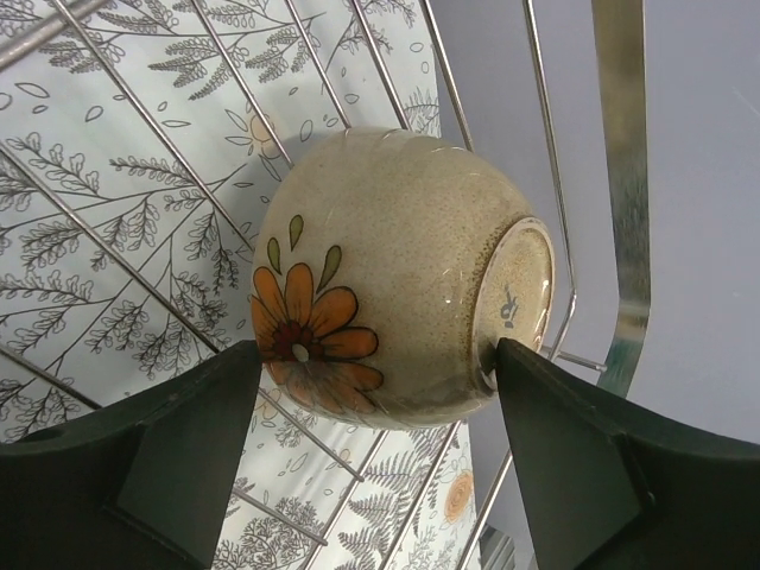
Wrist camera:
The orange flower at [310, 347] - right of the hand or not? Nope.
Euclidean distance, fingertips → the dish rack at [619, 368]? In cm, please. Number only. 13.4
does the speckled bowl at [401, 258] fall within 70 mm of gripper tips Yep.
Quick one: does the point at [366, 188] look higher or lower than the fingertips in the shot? Higher.
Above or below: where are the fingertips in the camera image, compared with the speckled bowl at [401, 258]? Below.
